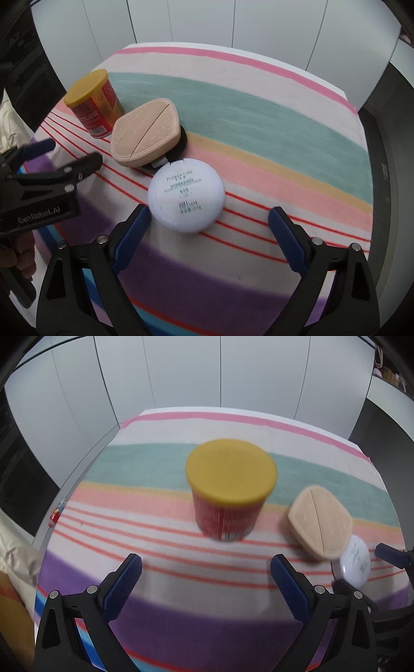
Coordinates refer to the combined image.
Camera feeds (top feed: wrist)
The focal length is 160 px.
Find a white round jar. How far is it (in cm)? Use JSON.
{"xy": [185, 195], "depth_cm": 10.7}
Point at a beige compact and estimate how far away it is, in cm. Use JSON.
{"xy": [146, 132], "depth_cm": 11.4}
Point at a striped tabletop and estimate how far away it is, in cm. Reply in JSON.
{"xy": [272, 124], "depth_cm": 15.8}
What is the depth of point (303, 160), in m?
0.137
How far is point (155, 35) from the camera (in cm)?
90.0
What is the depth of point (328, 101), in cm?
18.5
